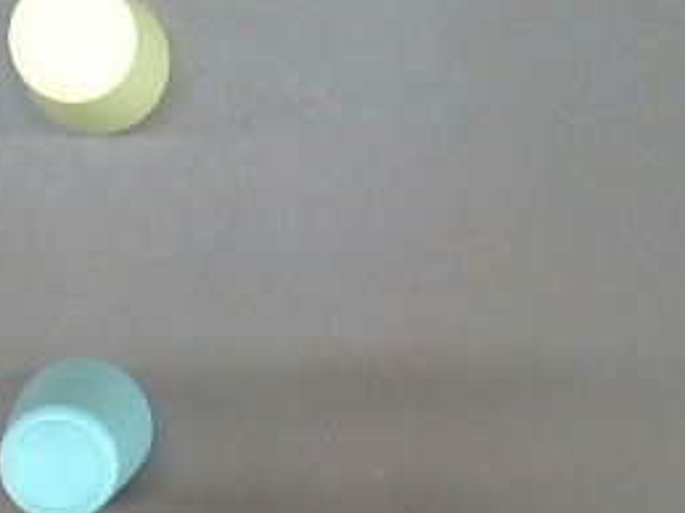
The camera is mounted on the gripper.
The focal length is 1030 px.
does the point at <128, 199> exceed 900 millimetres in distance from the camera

No

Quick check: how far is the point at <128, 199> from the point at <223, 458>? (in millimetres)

148 millimetres

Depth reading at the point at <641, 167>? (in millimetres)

562 millimetres

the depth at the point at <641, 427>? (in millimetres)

570 millimetres

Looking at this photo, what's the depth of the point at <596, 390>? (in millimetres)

566 millimetres

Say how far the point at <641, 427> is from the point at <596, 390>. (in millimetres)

33 millimetres

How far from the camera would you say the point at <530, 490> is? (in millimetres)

566 millimetres

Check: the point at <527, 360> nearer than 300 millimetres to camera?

No

